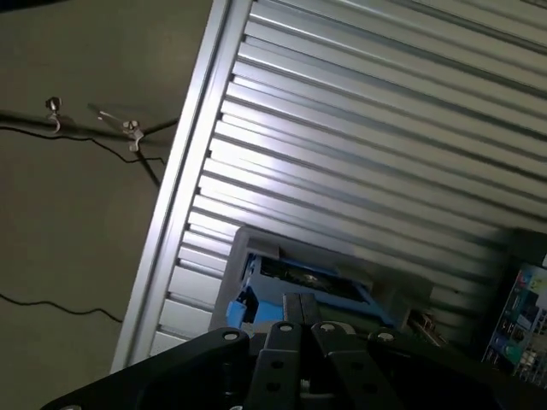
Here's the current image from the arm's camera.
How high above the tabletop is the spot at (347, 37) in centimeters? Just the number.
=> 0.0
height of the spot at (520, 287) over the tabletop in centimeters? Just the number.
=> 2.9
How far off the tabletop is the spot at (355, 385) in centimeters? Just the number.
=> 28.2
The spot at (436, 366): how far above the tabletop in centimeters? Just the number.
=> 26.9
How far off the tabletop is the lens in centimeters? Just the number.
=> 35.2
